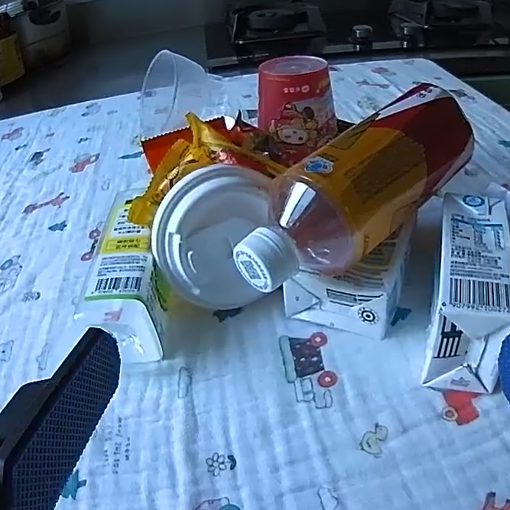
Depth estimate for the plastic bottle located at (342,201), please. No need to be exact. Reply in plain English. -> The plastic bottle located at (342,201) appears at a camera distance of 236 mm.
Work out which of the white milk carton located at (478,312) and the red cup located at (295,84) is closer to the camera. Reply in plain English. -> Measured from the camera, the closer of the white milk carton located at (478,312) and the red cup located at (295,84) is the white milk carton.
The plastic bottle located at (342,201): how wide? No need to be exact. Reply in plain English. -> The true width of the plastic bottle located at (342,201) is 61 mm.
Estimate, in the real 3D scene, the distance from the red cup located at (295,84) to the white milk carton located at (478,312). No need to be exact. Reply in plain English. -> The segment joining the red cup located at (295,84) and the white milk carton located at (478,312) has a length of 221 mm.
